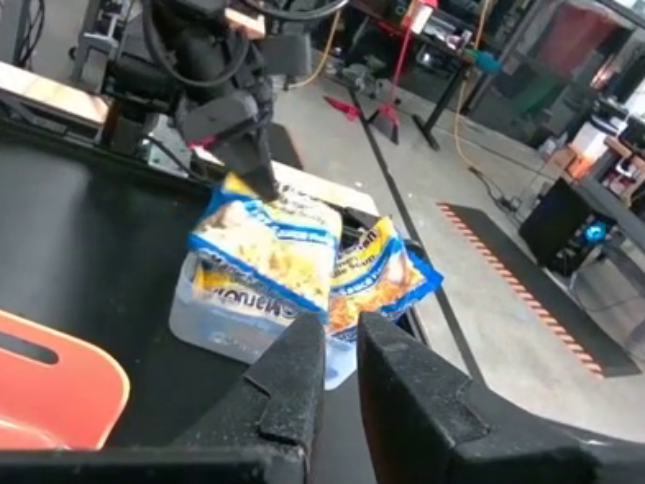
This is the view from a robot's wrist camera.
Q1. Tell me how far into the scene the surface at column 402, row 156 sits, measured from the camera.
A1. 3.950 metres

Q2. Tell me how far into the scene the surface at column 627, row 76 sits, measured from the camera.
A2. 4.508 metres

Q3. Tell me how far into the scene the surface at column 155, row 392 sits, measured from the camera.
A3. 0.407 metres

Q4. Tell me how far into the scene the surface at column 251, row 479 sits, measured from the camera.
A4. 0.035 metres

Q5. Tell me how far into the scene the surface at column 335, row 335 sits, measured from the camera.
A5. 0.463 metres

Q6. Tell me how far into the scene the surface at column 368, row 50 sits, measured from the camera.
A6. 4.152 metres

